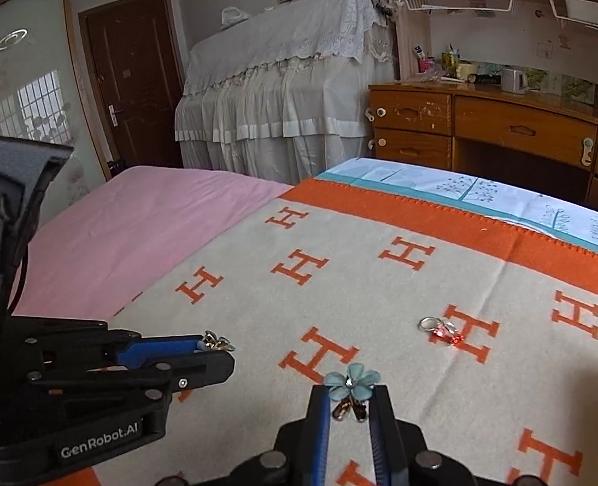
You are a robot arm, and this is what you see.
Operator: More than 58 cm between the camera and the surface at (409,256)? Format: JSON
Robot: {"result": false}
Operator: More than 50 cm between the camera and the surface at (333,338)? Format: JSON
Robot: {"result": false}
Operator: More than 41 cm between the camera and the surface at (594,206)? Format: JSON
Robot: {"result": true}
